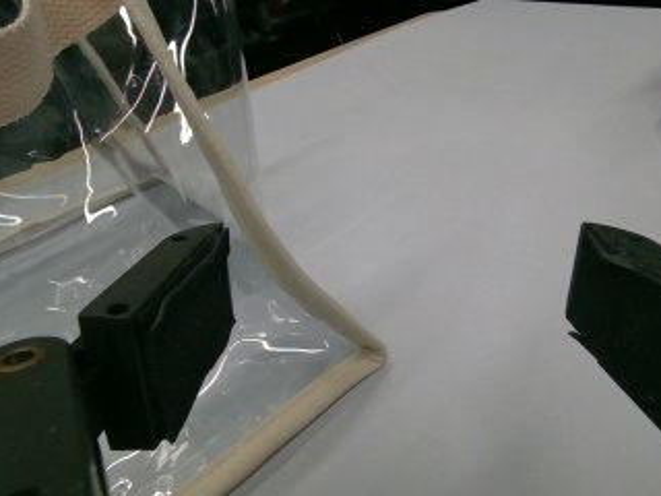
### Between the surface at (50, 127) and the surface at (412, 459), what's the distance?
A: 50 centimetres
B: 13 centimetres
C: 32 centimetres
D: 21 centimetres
C

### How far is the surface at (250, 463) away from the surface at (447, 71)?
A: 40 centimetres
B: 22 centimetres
A

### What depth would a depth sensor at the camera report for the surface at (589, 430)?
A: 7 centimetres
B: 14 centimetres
B

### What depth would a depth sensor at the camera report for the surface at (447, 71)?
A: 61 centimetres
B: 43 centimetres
B

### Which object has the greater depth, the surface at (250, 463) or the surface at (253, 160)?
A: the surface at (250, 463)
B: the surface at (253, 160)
B

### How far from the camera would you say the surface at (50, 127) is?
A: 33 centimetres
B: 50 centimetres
A

